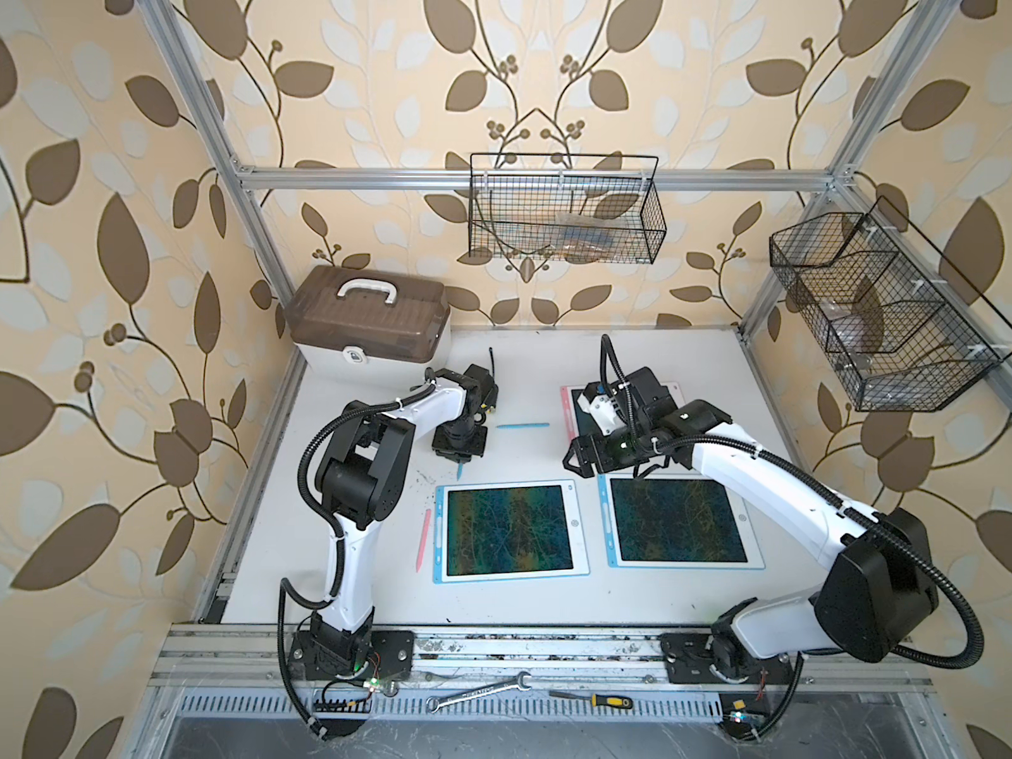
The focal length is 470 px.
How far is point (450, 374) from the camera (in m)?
0.776
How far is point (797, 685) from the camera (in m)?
0.713
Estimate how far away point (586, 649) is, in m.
0.769
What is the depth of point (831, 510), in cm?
46.0
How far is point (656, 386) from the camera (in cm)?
65.7
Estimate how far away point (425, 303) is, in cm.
98.9
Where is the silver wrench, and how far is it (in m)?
(482, 694), 0.723 m
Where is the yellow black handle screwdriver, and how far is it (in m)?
(597, 700), 0.712 m
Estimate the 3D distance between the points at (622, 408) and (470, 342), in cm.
63.1
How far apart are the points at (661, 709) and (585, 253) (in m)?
0.769
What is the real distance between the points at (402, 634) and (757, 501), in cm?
61.9
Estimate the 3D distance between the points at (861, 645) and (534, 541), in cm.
51.9
